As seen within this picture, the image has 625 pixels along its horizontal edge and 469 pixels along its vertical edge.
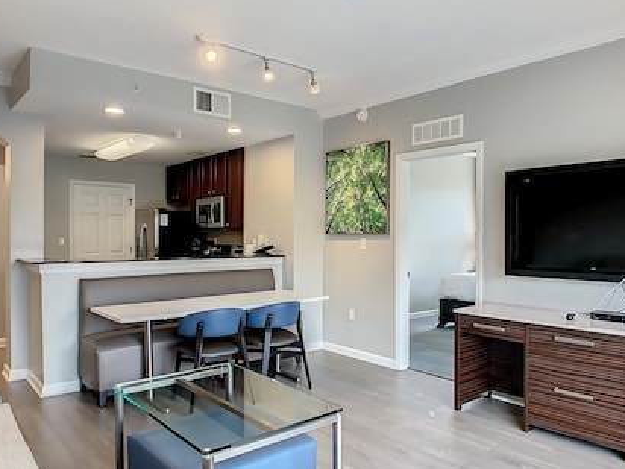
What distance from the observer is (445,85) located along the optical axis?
4.49 metres

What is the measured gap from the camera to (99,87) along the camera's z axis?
406 centimetres

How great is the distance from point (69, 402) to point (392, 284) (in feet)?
9.87

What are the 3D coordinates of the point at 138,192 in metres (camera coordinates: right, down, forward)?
(-2.84, -0.68, 8.27)

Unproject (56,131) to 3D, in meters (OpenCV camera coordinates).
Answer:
(-2.73, -1.09, 5.43)

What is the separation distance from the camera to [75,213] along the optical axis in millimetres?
7737

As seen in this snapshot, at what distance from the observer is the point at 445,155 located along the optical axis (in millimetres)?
4570

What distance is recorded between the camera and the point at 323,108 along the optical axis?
5529mm

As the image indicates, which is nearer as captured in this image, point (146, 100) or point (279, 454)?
point (279, 454)

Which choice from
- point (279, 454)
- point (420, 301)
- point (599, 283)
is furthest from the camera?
point (420, 301)

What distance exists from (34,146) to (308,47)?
2.74 meters

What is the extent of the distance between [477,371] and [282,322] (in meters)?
1.60

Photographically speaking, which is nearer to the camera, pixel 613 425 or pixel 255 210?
pixel 613 425

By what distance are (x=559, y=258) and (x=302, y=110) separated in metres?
3.11

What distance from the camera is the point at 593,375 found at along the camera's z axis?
2987mm

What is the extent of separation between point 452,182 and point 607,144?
15.5 ft

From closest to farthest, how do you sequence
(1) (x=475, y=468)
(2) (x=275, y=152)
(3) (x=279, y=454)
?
(3) (x=279, y=454), (1) (x=475, y=468), (2) (x=275, y=152)

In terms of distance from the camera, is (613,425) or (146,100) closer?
(613,425)

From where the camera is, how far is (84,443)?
10.2 feet

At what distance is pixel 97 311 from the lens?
3.82 metres

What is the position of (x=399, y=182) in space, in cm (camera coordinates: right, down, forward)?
(85, -50, 490)

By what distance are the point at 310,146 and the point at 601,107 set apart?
2.92m

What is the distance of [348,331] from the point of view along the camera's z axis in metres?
5.38
